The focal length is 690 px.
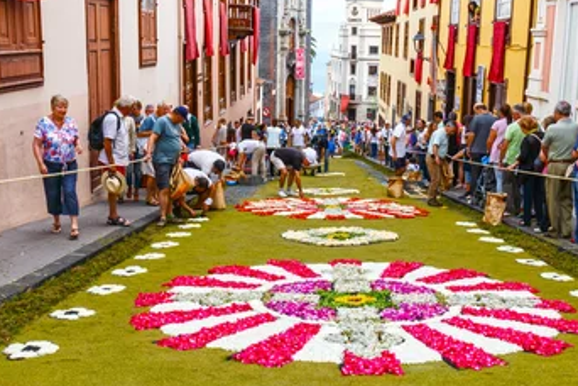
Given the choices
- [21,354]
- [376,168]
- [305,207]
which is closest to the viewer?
[21,354]

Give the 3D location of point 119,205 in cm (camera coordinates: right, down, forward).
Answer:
(-258, 19, 1061)

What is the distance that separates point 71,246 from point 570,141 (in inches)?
228

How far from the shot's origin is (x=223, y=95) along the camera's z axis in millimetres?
25268

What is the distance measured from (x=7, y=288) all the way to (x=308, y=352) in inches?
107

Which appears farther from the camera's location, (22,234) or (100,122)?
(100,122)

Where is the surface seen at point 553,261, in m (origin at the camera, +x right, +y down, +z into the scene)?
(2.78, 0.72, 7.22)

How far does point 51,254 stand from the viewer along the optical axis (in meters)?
7.00

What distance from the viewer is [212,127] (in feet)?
74.5

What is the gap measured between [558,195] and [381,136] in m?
20.8

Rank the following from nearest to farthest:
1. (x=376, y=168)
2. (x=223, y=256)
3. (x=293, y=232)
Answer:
(x=223, y=256) → (x=293, y=232) → (x=376, y=168)

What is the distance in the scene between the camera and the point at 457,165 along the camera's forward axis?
14.7m

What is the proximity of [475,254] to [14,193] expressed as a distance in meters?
5.46

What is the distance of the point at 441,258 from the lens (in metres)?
7.32

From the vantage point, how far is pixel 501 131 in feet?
35.1

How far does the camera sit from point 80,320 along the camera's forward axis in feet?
16.8

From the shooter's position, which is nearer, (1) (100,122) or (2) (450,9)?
(1) (100,122)

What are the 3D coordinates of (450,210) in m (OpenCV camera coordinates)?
(2.60, 0.29, 11.07)

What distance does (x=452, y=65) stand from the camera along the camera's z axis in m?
22.6

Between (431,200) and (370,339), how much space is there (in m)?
7.34

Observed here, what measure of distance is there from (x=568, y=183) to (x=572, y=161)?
28cm

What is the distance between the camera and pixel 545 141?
27.1ft
